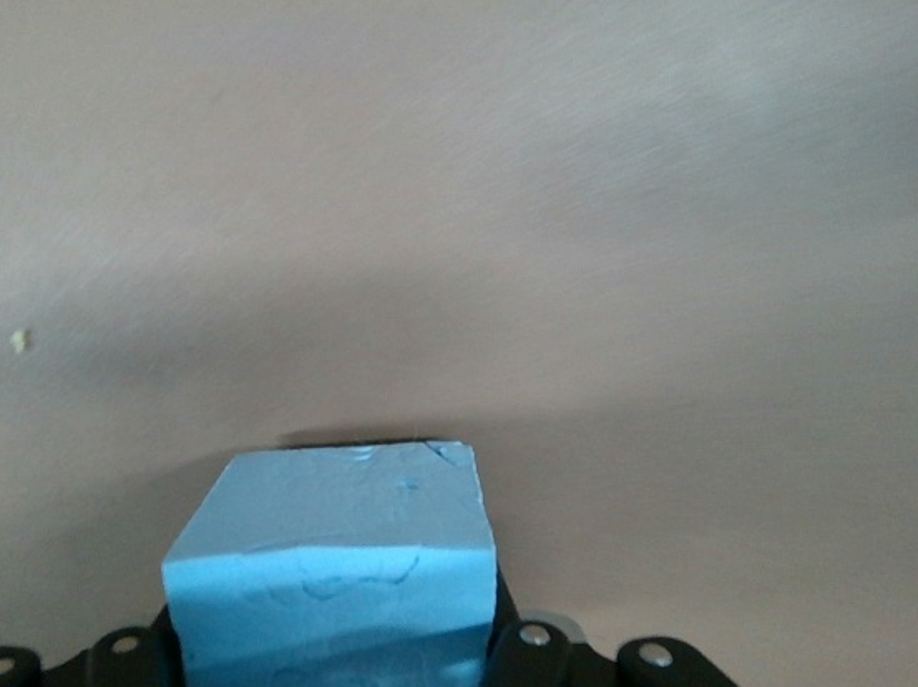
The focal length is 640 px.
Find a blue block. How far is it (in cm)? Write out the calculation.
Location: (329, 574)
Edge pixels: (166, 589), (495, 589)
Apparent size = 495 − 166 = 329 px
Physical size ≈ 6.0 cm
Distance = focal length × physical size / apparent size = 640 × 6.0 / 329 = 11.7 cm
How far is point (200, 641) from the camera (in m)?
0.119
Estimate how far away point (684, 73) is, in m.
0.159
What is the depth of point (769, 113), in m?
0.161
